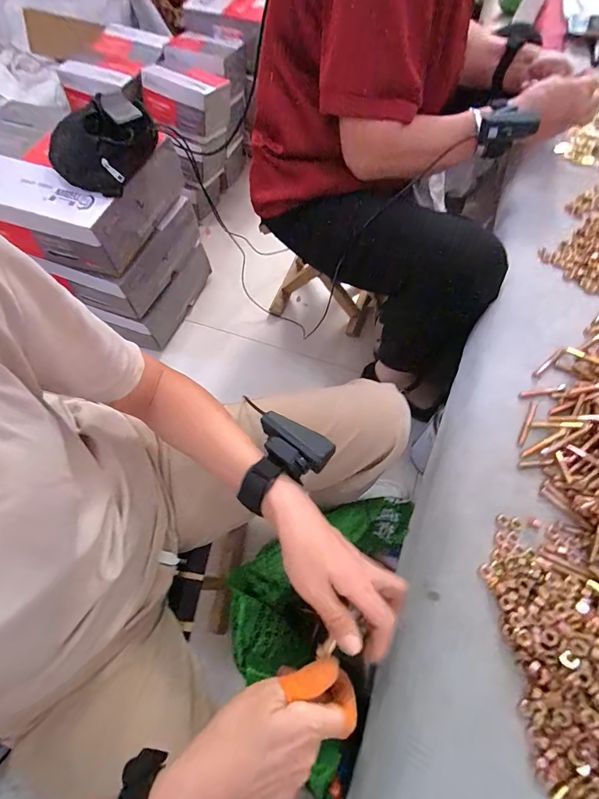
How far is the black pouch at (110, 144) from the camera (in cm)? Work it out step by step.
Edges: (137, 100), (71, 185)
Actual size: about 20.4 cm
Size in the image = sqrt((137 - 71)^2 + (185 - 100)^2) = 108 px
Focal length: about 380 px
Depth = focal length * actual size / size in the image = 380 * 20.4 / 108 = 71.8 cm
